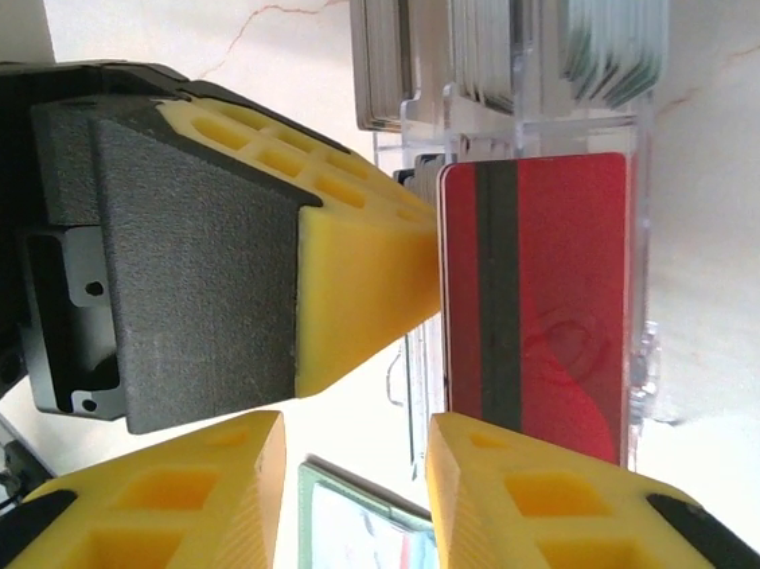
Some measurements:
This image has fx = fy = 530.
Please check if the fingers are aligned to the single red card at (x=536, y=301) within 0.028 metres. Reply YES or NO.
NO
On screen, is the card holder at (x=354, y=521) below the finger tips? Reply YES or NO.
YES
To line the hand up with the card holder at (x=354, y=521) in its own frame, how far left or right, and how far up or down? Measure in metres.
left 0.001 metres / down 0.174 metres
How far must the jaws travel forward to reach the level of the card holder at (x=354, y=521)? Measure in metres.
0.108 metres
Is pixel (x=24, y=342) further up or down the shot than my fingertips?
up
